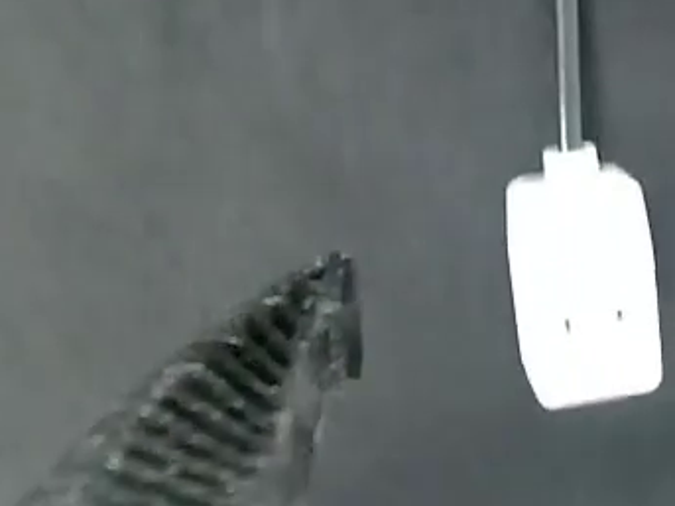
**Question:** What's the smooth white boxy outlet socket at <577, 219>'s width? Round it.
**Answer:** 3 centimeters.

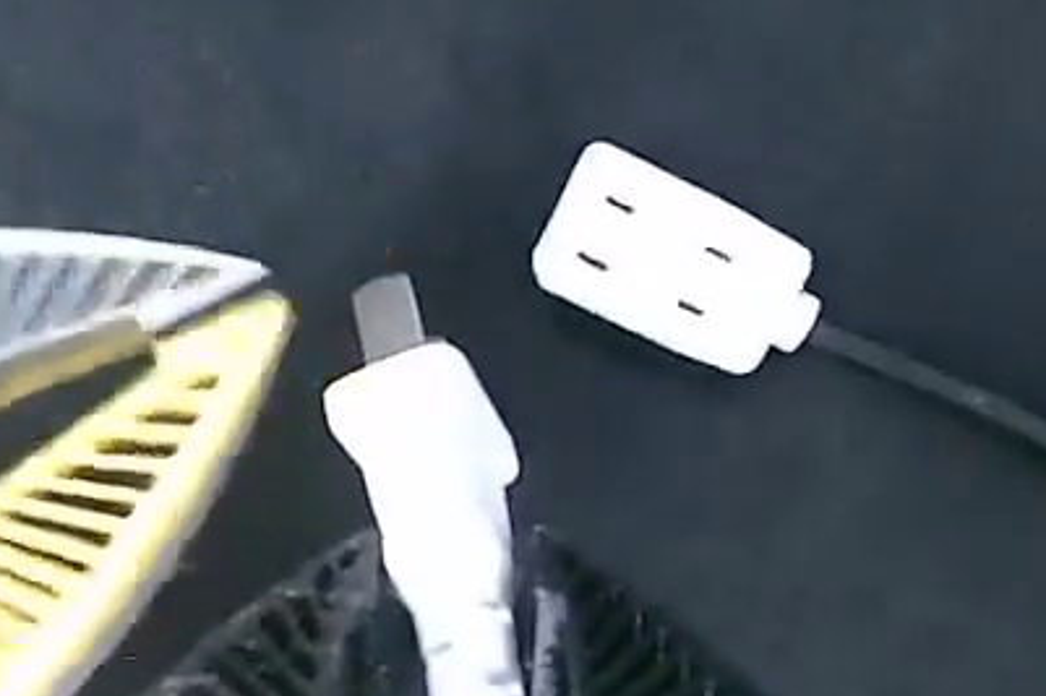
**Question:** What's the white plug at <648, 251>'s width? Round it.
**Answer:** 3 centimeters.

